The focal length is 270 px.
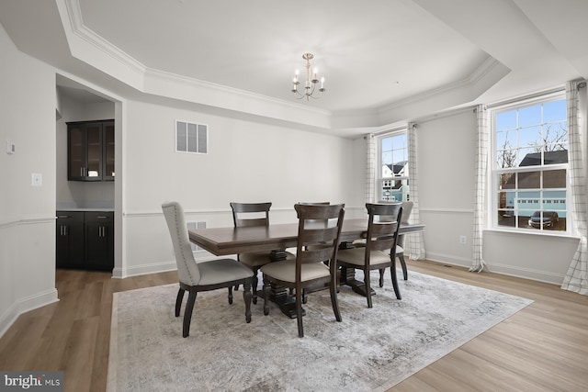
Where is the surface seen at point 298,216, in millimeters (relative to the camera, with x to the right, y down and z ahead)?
(31, 150, 2020)

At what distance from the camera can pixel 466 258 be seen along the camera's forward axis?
4.23m

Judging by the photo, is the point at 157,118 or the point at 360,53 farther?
the point at 157,118

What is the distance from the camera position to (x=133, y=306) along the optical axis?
2.67m

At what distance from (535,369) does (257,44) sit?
357 centimetres

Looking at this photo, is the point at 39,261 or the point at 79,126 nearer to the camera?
the point at 39,261

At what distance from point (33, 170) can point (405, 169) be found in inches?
213

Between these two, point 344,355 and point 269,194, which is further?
point 269,194

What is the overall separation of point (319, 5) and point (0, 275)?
3462 mm

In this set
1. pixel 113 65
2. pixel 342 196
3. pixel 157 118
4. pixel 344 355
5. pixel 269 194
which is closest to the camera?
pixel 344 355

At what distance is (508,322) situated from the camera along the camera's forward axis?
91.8 inches

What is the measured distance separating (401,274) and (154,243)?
3.50 m

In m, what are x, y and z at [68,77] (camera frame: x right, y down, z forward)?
(-2.45, -1.29, 2.96)

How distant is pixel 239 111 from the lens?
14.2 ft

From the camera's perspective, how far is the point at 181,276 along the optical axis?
7.07ft

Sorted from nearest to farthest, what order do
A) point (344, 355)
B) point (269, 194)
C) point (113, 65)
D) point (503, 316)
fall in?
point (344, 355)
point (503, 316)
point (113, 65)
point (269, 194)

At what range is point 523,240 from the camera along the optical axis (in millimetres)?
3666

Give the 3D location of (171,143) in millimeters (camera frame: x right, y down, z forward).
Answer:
(-1834, -783, 4078)

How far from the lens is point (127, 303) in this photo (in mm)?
2748

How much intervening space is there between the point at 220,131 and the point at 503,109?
4280mm

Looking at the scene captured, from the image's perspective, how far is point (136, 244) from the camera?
12.6ft

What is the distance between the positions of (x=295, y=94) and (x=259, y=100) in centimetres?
61

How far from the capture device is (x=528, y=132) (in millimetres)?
3725
